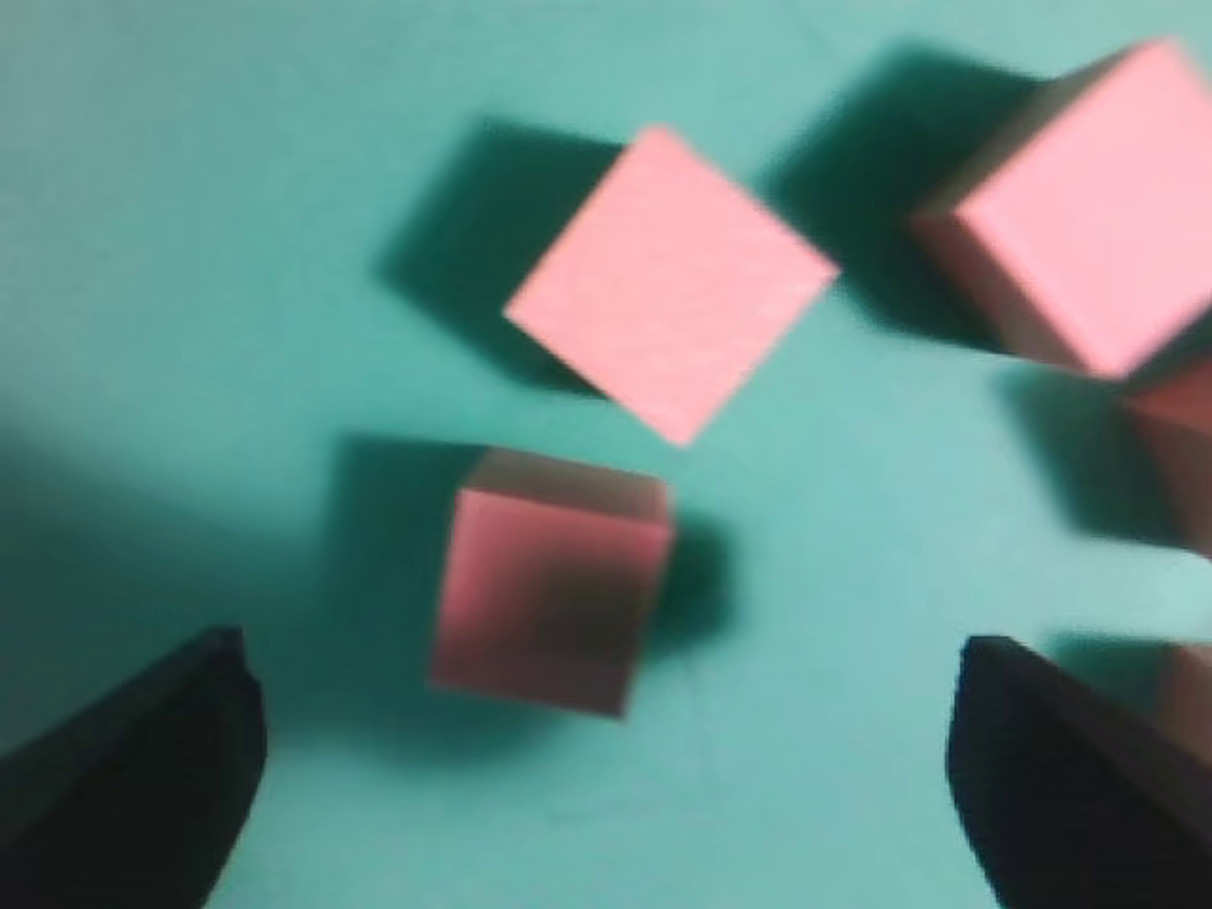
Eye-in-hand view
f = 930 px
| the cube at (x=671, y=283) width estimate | 3.0 cm |
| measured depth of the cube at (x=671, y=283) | 12.0 cm |
